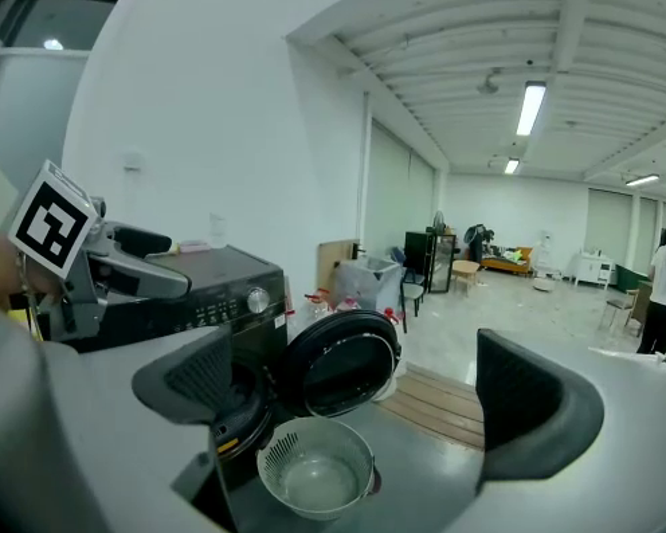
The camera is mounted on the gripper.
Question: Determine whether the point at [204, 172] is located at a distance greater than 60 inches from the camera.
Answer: Nope

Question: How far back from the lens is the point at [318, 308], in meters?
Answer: Around 1.338 meters

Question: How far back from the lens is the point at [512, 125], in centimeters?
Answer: Around 198.9 centimeters

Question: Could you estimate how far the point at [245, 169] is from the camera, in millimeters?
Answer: Around 1189 millimeters

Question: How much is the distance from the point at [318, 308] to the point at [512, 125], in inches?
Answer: Around 150.2 inches

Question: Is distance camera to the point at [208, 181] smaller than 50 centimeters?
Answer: Nope

